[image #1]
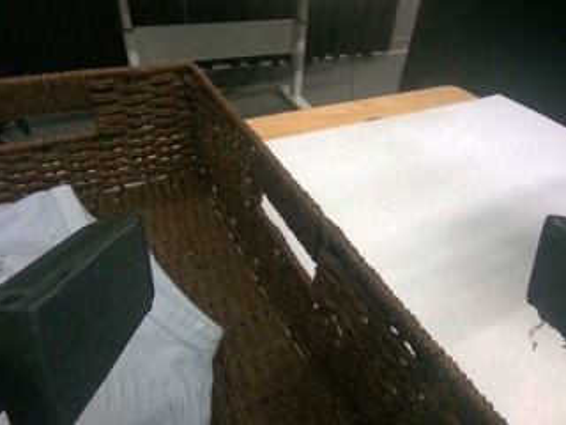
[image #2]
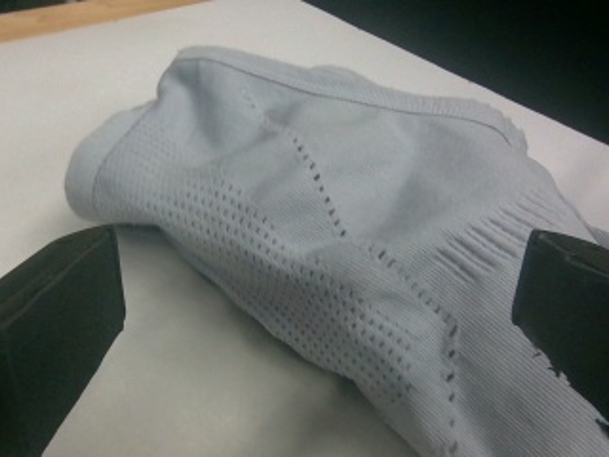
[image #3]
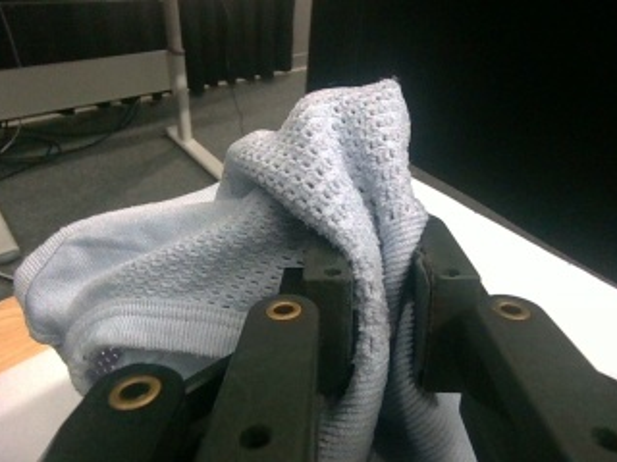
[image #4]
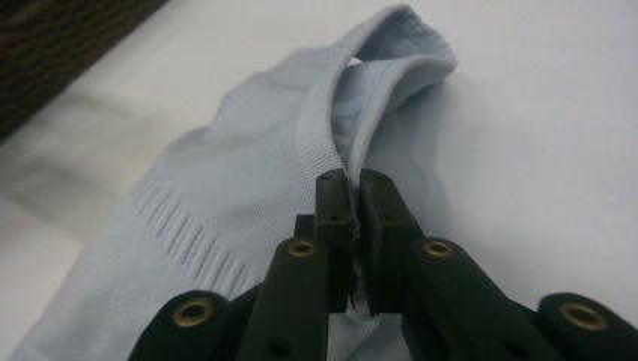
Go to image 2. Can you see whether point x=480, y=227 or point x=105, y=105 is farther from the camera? point x=105, y=105
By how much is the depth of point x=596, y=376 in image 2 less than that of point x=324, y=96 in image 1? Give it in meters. 1.992
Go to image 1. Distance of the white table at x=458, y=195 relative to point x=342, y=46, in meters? 2.307
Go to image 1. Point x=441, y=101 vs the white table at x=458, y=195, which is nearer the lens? white table at x=458, y=195
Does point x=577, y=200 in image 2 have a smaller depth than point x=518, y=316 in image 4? no
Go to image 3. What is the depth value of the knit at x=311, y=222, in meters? 0.088
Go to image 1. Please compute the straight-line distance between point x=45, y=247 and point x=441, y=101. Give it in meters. 0.624
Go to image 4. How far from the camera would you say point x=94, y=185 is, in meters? 0.263
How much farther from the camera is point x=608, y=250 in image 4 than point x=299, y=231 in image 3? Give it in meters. 0.066
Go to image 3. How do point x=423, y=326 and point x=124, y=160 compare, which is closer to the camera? point x=423, y=326
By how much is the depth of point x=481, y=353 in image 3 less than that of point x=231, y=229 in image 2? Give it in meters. 0.079
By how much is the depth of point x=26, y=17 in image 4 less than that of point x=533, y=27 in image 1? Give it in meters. 0.703
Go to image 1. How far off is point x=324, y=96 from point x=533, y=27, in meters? 1.157
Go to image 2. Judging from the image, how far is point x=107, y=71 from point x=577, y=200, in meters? 0.341
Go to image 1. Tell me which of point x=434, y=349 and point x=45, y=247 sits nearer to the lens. point x=434, y=349
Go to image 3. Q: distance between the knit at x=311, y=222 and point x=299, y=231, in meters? 0.011
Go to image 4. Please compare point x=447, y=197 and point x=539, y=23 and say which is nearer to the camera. point x=447, y=197
